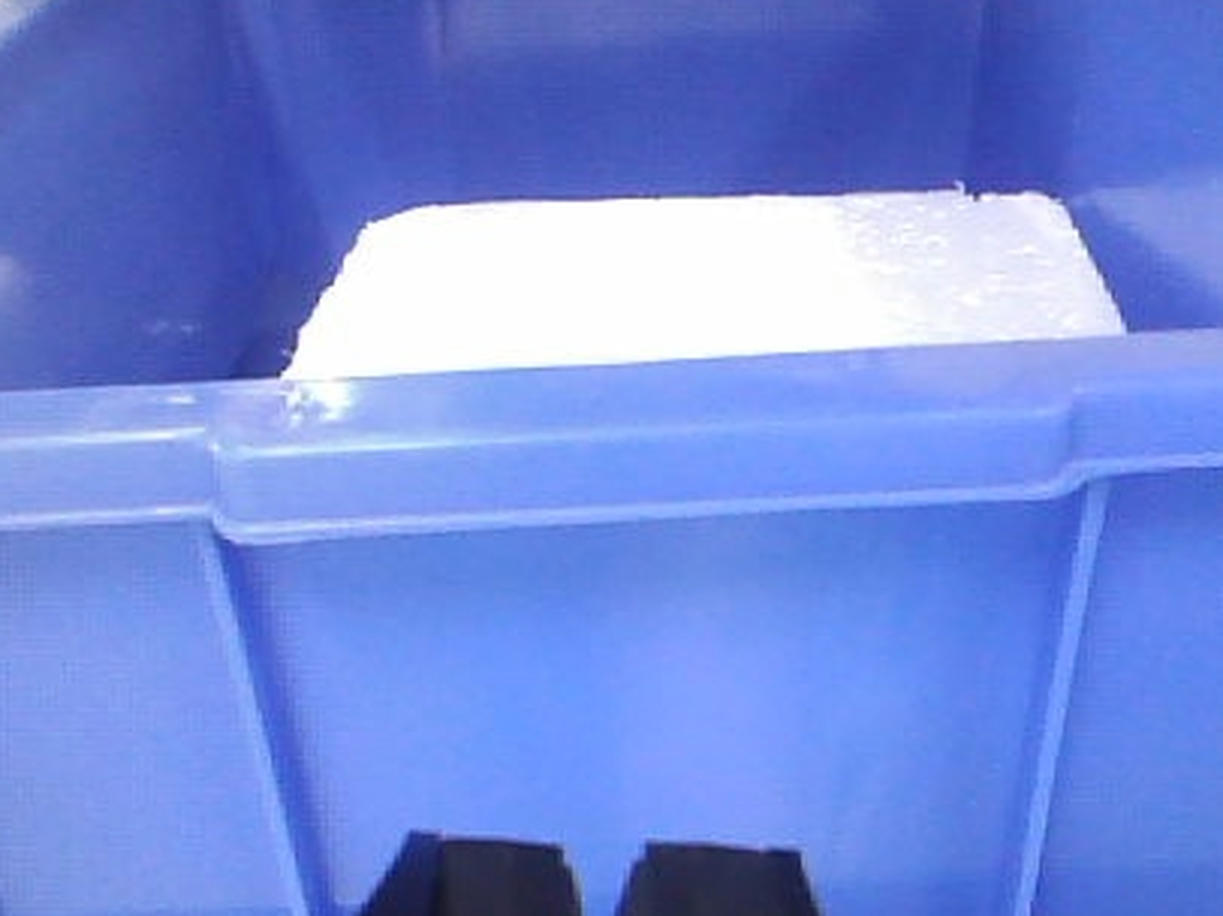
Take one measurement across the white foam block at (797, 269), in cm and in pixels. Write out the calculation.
Actual size ≈ 25.0 cm
Endpoints: (322, 295), (1086, 254)
Size in pixels = √((1086 − 322)² + (295 − 254)²) = 765 px
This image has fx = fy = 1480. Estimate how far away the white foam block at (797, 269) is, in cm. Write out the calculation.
Depth = focal length × actual size / size in pixels = 1480 × 25.0 / 765 = 48.4 cm
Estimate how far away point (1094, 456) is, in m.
0.218
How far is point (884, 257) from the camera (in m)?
0.481
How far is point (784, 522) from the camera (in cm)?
23.5
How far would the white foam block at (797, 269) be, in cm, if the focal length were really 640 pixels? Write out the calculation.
Depth = focal length × actual size / size in pixels = 640 × 25.0 / 765 = 20.9 cm
